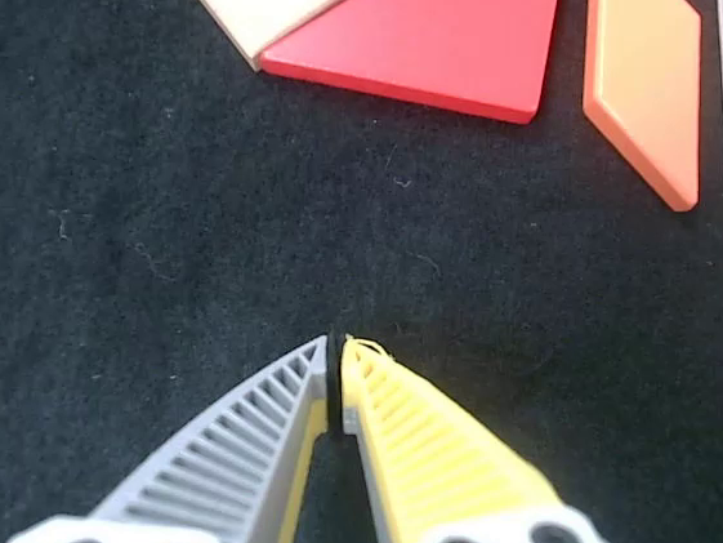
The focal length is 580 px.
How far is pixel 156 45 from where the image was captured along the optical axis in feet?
0.498

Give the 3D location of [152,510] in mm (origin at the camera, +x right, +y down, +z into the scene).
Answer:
(-28, 32, 81)

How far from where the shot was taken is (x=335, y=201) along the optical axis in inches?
5.80

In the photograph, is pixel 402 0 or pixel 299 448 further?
pixel 402 0

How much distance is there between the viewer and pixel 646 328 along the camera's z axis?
5.60 inches

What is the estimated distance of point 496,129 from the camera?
148 millimetres

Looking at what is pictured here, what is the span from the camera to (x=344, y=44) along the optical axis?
149 millimetres

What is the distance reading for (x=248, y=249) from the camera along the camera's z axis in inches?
5.78

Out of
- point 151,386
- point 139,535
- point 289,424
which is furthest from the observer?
point 151,386

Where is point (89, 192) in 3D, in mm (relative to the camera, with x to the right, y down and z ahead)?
(-69, -20, 149)

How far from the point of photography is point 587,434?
0.140 meters

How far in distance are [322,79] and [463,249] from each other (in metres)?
0.057

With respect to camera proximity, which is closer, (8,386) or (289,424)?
(289,424)

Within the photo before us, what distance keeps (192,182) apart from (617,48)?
11.2 cm

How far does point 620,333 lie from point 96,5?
0.516 feet

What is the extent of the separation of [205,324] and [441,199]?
66mm

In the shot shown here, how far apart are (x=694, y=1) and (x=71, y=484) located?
0.642 feet

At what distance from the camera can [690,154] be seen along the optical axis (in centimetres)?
14.2

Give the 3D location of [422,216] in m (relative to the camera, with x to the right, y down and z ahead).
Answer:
(0.015, -0.014, 0.146)

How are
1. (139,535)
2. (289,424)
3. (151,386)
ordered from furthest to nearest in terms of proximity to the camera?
1. (151,386)
2. (289,424)
3. (139,535)

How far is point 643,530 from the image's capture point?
138mm

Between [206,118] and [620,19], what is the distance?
0.107 meters
